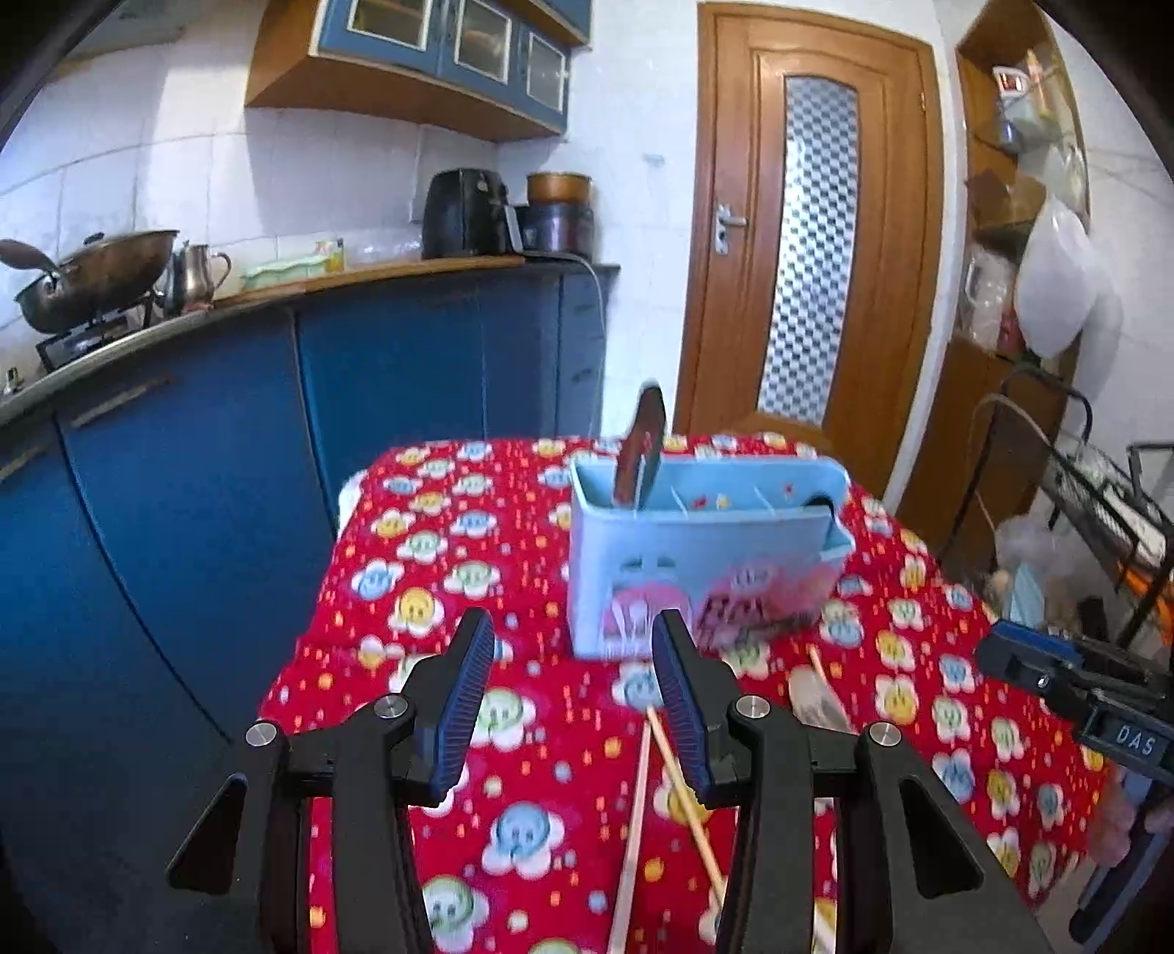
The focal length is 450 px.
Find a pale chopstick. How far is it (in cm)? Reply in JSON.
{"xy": [654, 720], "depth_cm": 23.1}
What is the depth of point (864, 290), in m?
1.16
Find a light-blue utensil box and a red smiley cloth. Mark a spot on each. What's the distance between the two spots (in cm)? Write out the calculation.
Light-blue utensil box: at (723, 544), depth ≈ 23.4 cm
Red smiley cloth: at (519, 859), depth ≈ 16.1 cm
Gap across the image ≈ 17.7 cm
Depth gap = 23.4 − 16.1 = 7.3 cm
Distance = √(gap across the image² + depth gap²) = √(17.7² + 7.3²) = 19.1 cm
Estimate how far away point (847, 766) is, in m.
0.06
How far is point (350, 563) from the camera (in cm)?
32.9
